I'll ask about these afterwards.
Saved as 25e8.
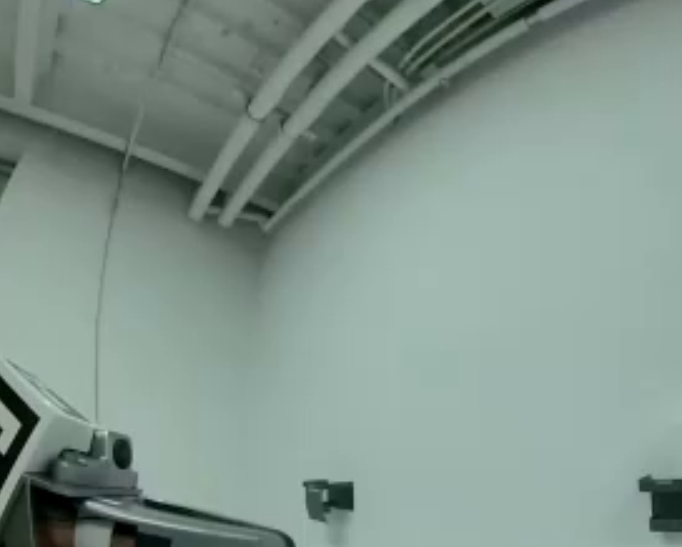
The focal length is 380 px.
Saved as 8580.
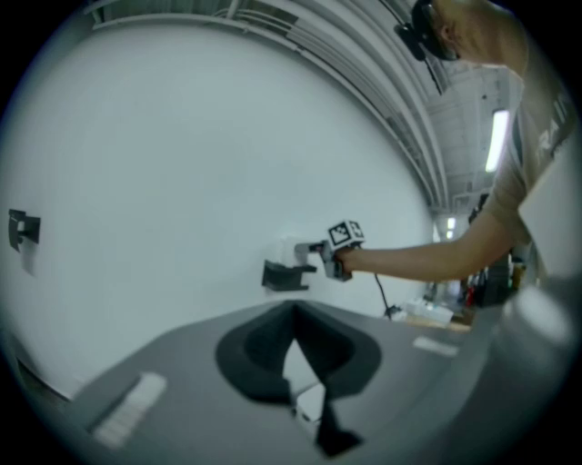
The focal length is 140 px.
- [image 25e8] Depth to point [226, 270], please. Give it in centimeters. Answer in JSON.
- {"estimate_cm": 251.1}
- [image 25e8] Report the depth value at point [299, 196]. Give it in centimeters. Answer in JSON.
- {"estimate_cm": 217.9}
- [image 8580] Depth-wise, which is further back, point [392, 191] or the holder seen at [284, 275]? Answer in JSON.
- {"estimate": "point [392, 191]"}
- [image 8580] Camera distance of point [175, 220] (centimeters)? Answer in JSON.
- {"estimate_cm": 32.7}
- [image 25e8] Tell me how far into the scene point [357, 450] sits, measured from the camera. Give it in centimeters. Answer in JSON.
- {"estimate_cm": 119.1}
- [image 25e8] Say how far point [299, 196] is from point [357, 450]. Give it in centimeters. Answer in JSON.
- {"estimate_cm": 140.1}
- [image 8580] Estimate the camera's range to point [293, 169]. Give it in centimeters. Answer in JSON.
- {"estimate_cm": 53.5}
